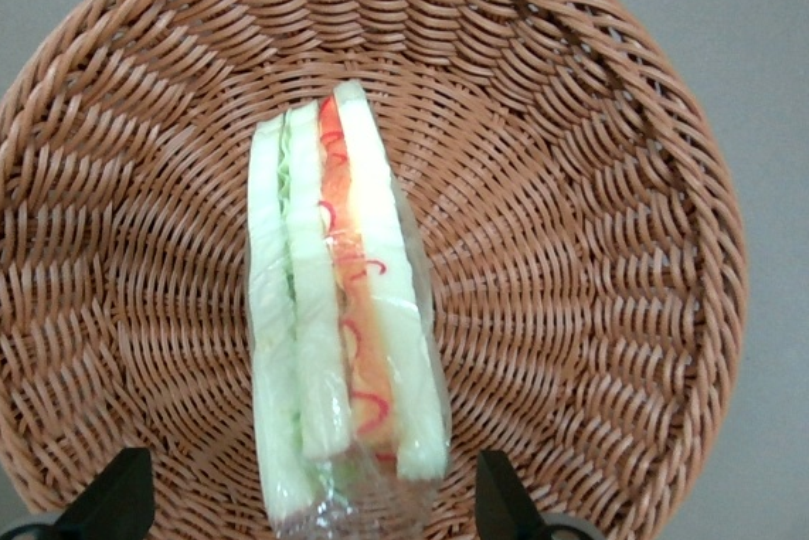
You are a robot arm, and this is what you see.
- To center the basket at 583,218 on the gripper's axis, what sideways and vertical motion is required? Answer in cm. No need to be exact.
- Shift 11 cm to the right and 7 cm up.
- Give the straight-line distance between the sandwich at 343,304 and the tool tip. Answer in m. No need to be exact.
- Roughly 0.05 m.
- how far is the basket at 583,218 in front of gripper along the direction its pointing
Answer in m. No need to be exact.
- Estimated 0.09 m.
